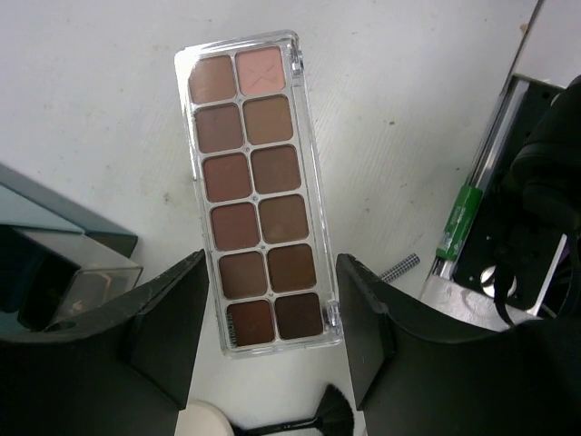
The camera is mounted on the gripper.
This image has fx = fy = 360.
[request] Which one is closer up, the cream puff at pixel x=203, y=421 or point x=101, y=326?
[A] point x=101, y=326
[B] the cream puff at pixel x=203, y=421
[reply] [A]
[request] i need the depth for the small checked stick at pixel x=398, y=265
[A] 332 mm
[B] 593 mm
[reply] [A]
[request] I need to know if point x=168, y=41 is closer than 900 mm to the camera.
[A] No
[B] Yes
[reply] [B]
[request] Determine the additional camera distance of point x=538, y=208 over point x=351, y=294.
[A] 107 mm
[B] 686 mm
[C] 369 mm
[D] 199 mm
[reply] [A]
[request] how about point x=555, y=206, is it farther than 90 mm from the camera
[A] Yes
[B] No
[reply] [A]
